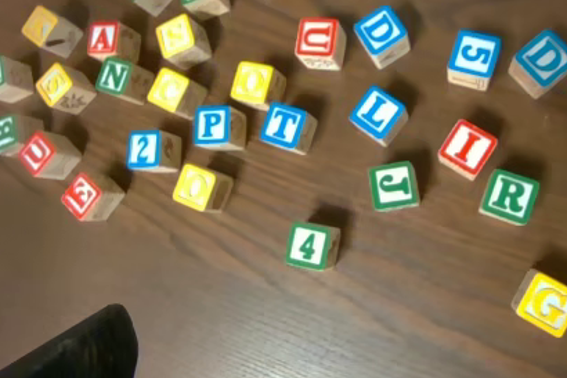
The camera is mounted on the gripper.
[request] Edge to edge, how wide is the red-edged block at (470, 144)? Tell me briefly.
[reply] Around 3.0 cm, I'd say.
